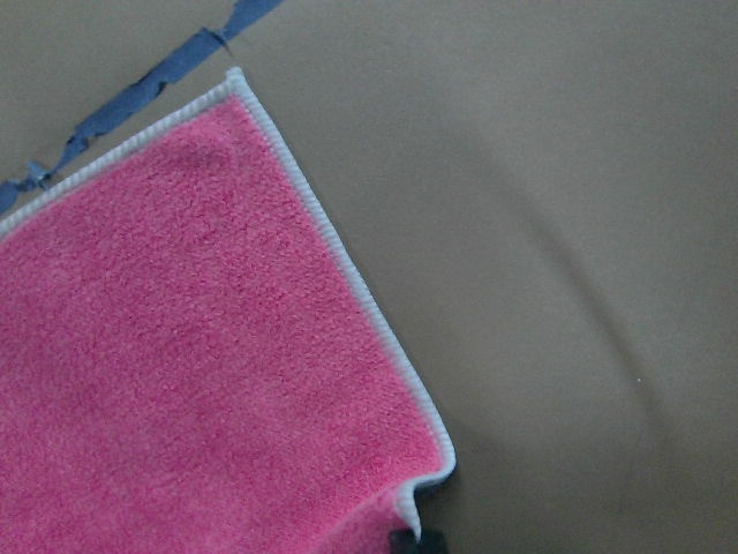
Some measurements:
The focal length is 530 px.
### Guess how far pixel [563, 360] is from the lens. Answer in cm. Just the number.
19.6

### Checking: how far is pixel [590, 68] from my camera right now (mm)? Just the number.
189

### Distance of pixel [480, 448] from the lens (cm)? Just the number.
20.0

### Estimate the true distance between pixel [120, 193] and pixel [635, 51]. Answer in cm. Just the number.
19.6

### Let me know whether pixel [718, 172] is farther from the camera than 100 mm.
Yes

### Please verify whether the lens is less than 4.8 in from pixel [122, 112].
No

